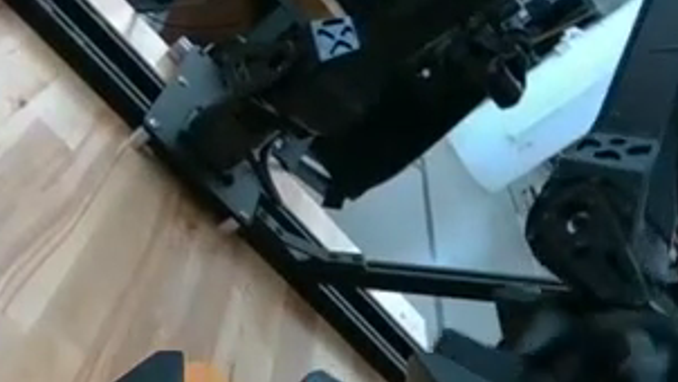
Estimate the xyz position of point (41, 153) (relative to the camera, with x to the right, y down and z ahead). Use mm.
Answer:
(-196, -25, 462)

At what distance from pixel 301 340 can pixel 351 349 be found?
0.261 feet

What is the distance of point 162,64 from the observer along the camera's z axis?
2.256 ft

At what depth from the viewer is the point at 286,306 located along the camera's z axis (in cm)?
61.3

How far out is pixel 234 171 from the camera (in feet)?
2.03

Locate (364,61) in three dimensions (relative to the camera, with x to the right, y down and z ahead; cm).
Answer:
(1.6, -9.2, 54.5)

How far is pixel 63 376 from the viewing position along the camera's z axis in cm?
36.6

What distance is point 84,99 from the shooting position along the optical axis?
0.55 m

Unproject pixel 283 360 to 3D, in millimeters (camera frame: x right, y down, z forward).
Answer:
(-43, 132, 557)

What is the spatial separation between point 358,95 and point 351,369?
244mm

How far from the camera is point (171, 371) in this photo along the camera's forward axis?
93 mm

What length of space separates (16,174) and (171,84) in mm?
223

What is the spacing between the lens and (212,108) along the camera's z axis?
1.948 ft

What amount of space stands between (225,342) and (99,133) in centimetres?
18.3

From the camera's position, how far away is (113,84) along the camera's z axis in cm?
56.7

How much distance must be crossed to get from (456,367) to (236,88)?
51.0 cm

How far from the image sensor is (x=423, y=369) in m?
0.10
